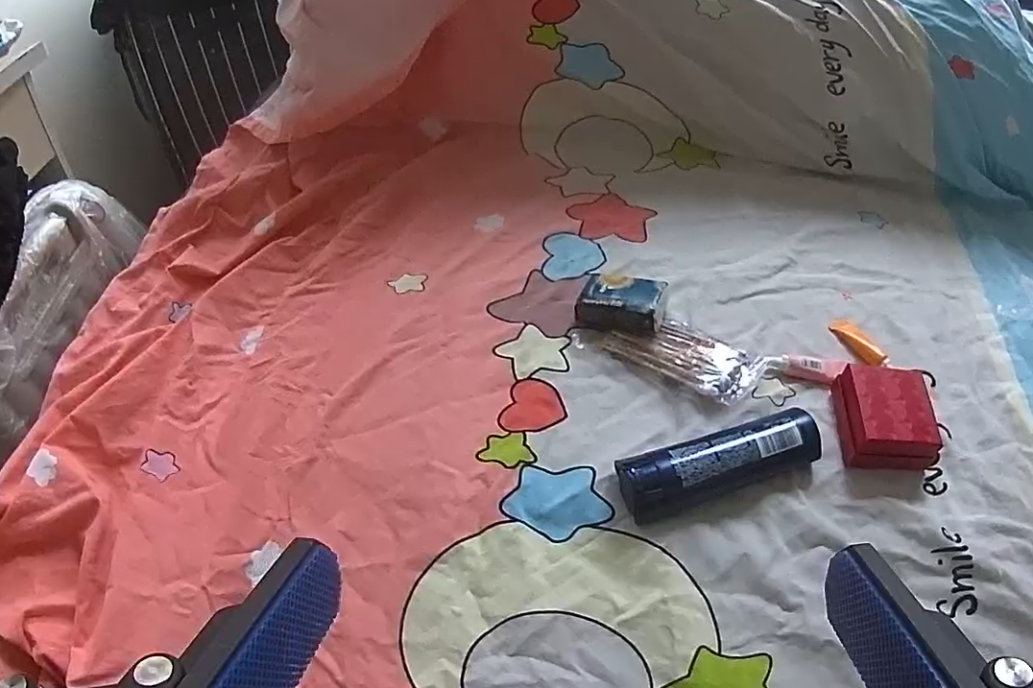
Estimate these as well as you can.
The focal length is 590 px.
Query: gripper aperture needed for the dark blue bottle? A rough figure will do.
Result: 0.04 meters
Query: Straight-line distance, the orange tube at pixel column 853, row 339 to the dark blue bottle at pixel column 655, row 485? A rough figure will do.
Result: 0.23 meters
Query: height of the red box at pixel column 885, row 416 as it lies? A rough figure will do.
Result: 0.03 meters
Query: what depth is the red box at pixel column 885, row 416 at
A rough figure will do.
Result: 0.37 meters
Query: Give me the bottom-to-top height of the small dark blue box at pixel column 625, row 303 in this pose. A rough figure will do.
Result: 0.03 meters
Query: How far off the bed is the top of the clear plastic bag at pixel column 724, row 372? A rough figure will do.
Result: 0.02 meters
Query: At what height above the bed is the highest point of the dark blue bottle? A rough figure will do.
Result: 0.03 meters
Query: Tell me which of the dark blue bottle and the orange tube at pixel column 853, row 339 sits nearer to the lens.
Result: the dark blue bottle
